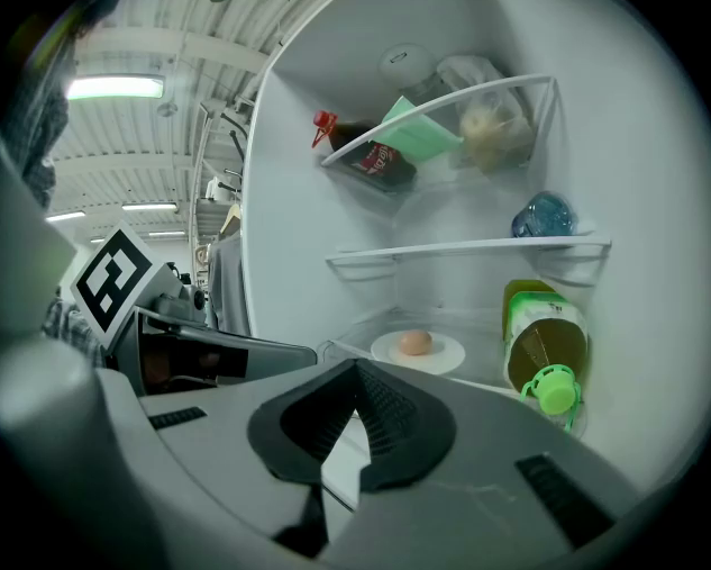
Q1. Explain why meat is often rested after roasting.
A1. Resting lets the juices settle back through the meat so it stays moist when sliced.

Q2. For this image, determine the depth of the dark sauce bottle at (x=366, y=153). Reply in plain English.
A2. The distance from the camera to the dark sauce bottle at (x=366, y=153) is 283 mm.

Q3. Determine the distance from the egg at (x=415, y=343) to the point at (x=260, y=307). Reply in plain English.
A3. The estimated distance from the point at (x=260, y=307) to the egg at (x=415, y=343) is 249 mm.

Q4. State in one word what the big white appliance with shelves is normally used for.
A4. Refrigeration

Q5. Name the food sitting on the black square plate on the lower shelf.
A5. The plate is white and round; it holds an egg

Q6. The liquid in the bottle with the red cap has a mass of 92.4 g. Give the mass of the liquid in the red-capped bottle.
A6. 92.4 g

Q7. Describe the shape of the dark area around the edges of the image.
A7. Rounded, like a fisheye vignette

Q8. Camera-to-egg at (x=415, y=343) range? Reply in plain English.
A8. Judging by eye, the egg at (x=415, y=343) is 257 mm from the camera.

